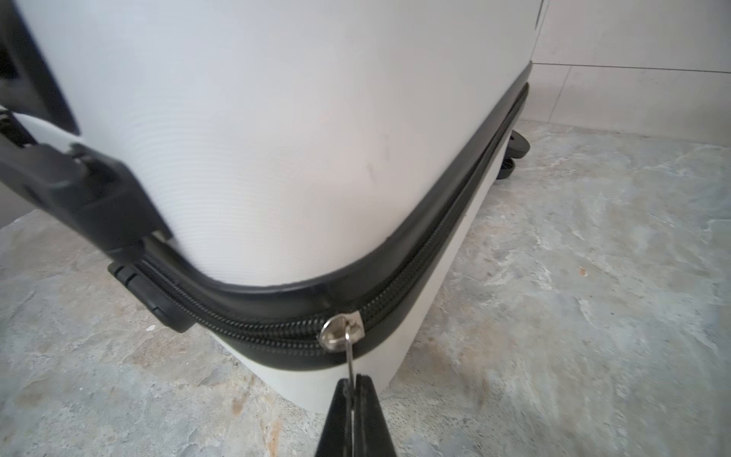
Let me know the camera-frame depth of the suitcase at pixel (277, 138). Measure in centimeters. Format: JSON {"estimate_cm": 5.7}
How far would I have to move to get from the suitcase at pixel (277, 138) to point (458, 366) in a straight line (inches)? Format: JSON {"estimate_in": 8.6}
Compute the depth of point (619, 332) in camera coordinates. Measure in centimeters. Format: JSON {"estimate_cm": 21.4}
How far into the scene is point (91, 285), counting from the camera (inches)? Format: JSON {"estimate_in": 12.7}
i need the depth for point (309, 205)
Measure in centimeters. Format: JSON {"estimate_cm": 6.5}
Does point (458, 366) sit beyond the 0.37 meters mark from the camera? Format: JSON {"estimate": false}
